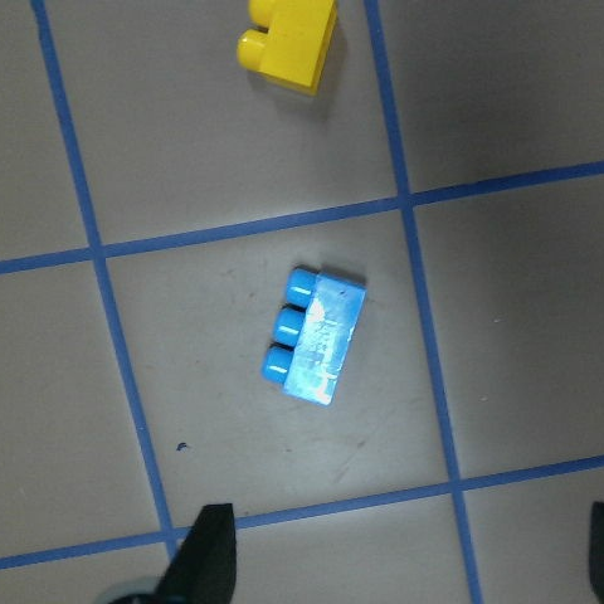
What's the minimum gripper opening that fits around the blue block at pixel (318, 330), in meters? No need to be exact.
roughly 0.06 m
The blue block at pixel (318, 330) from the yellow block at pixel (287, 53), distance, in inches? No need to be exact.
roughly 8 in
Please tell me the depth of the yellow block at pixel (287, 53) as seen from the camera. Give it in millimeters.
roughly 399 mm
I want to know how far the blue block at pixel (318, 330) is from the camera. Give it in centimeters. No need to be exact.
roughly 43 cm
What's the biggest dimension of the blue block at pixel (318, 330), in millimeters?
roughly 93 mm
